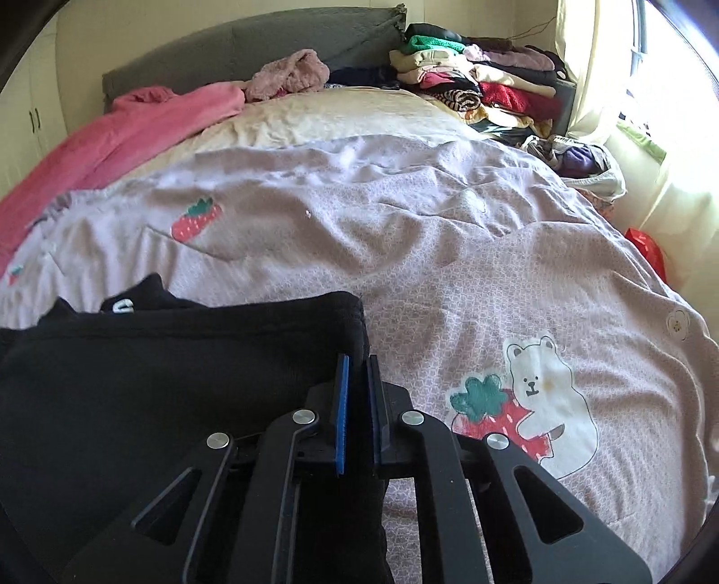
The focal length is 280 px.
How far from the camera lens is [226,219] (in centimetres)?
22.1

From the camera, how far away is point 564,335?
0.143 meters

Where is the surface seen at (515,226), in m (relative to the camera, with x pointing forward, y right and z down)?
(0.222, 0.147, -0.065)

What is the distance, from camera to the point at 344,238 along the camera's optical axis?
0.196 meters

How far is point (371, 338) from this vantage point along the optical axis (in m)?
0.146

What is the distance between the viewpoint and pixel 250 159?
0.311 m

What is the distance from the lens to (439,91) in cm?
101.3

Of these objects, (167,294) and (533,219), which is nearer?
(167,294)

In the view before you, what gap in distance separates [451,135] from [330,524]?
2.050 feet

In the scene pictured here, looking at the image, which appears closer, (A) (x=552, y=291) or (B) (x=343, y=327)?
(B) (x=343, y=327)

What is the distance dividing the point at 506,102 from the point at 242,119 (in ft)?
3.971

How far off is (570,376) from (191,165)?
498 millimetres

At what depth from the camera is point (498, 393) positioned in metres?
0.125

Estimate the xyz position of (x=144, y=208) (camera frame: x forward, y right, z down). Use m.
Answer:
(0.252, -0.261, -0.107)

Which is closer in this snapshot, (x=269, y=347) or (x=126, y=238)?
(x=269, y=347)

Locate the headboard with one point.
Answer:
(252, 50)

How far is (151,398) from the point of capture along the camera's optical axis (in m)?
0.109
